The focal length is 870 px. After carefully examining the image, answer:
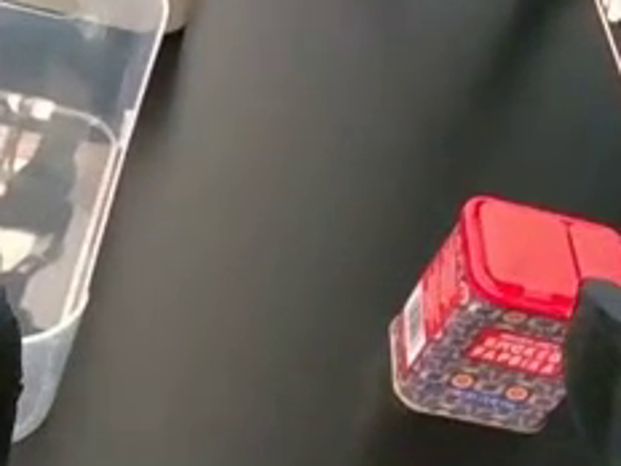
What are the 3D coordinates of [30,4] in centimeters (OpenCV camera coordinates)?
(-12.6, -10.2, 37.1)

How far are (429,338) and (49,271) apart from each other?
0.16 meters

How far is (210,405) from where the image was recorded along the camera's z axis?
0.34 metres

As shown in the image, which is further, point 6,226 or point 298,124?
point 298,124

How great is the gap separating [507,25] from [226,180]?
10.86 inches

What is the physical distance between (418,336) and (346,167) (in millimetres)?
132

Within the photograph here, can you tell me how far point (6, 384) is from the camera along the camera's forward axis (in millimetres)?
95

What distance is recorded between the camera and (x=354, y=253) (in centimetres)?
41.6

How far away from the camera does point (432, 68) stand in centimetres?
54.2

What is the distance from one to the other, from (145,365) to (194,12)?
24.9 cm

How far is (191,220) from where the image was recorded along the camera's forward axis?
0.40 metres

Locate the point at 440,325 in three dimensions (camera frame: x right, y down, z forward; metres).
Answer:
(0.046, 0.034, 0.331)

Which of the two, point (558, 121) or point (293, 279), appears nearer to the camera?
point (293, 279)

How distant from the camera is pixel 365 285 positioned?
0.41 meters

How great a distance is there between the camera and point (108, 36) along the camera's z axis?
38.1 centimetres

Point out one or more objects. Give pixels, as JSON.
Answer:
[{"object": "clear tray", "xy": [62, 234]}]

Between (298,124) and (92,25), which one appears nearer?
(92,25)

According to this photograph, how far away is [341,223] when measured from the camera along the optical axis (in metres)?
0.43
